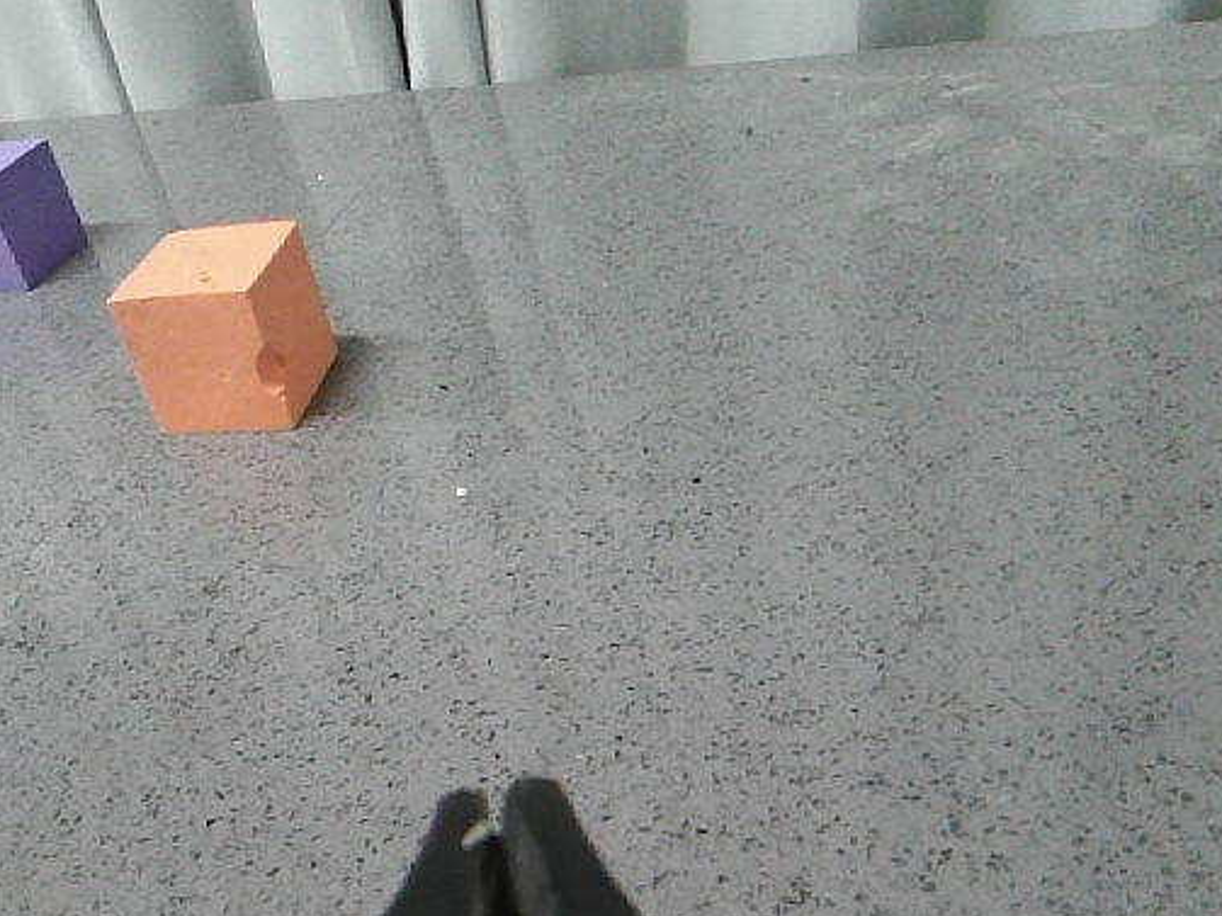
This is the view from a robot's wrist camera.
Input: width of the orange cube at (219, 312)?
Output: Close to 3.1 inches.
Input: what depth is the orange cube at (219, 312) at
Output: 17.7 inches or so.
